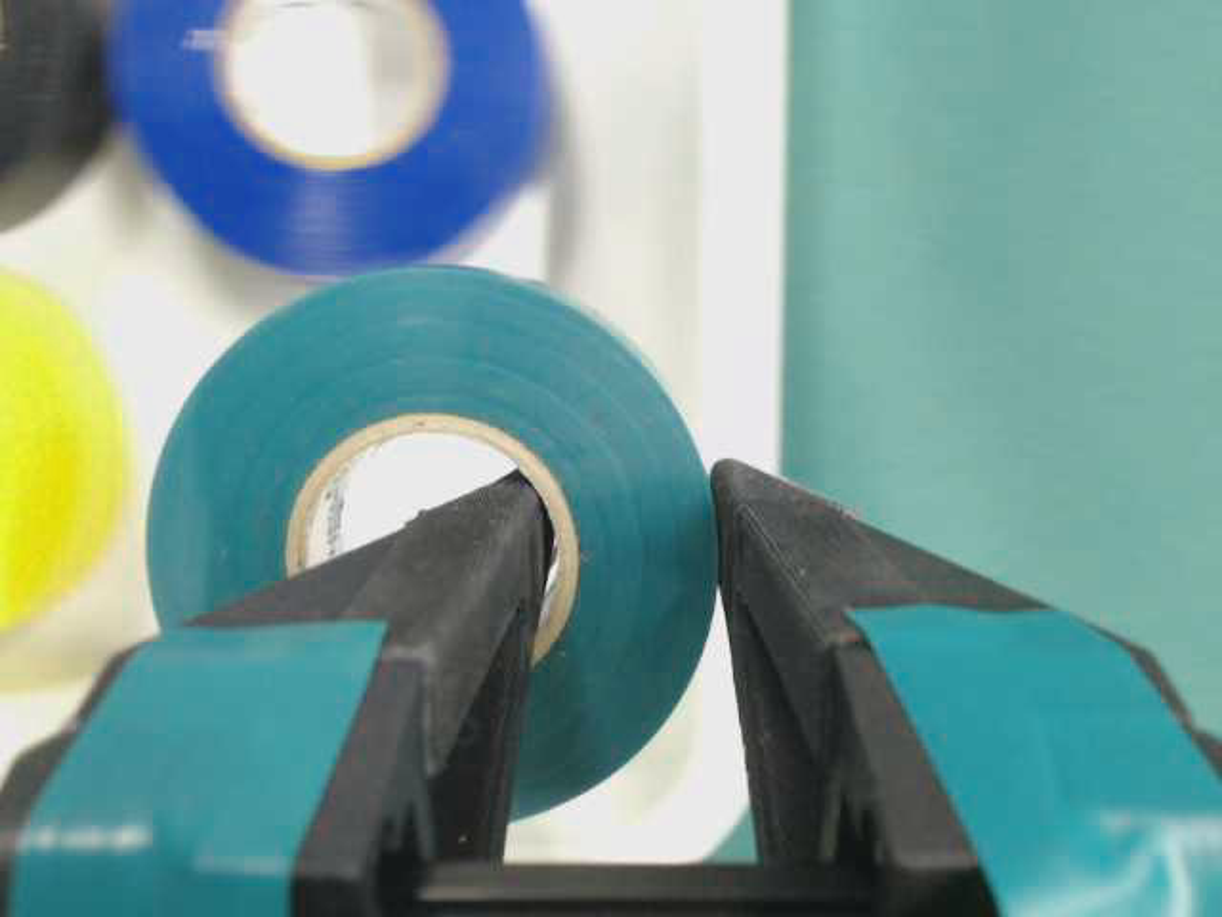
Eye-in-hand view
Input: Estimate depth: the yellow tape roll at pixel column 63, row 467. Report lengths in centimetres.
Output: 21.5 cm.
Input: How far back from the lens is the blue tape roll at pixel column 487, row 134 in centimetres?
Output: 20.9 cm.
